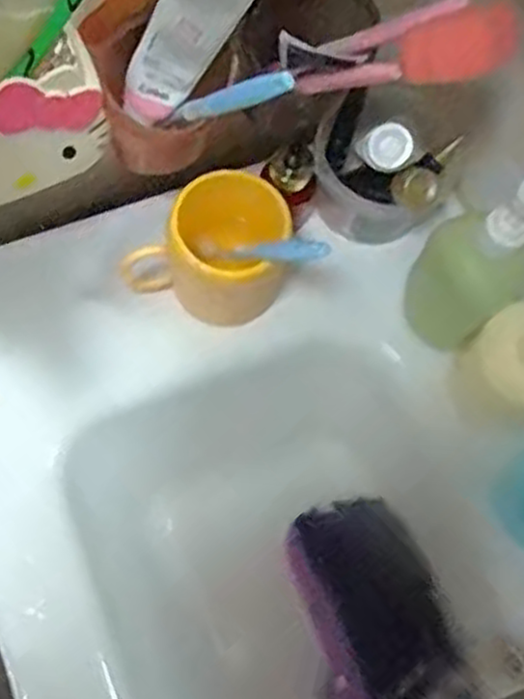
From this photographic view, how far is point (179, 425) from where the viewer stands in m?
0.61

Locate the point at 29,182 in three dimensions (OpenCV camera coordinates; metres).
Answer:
(-0.158, -0.113, 0.506)

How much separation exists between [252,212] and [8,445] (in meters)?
0.26

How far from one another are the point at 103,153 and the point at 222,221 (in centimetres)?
9.5

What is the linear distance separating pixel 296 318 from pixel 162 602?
0.25 meters

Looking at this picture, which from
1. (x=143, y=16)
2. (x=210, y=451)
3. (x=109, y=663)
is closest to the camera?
(x=143, y=16)

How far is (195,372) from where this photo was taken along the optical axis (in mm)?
618

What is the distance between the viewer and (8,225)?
0.60 meters

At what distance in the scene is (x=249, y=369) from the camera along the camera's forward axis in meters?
0.63

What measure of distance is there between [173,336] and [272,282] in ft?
0.30

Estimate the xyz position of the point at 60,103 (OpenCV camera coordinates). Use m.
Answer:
(-0.124, -0.151, 0.461)

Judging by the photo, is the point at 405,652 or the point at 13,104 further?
the point at 405,652

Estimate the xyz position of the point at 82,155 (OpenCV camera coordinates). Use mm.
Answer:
(-123, -132, 512)

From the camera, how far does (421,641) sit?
22.71 inches

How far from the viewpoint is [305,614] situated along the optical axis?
23.23 inches

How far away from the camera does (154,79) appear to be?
0.52 meters

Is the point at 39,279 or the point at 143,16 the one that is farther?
the point at 39,279

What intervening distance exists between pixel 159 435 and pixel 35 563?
13.8cm

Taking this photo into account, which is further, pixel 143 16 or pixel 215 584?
pixel 215 584

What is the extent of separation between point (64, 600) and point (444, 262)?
0.38 meters

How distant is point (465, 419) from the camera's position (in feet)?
2.00

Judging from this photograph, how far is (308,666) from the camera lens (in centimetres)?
57.6

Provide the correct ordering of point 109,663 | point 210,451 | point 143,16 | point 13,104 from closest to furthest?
point 13,104 < point 143,16 < point 109,663 < point 210,451
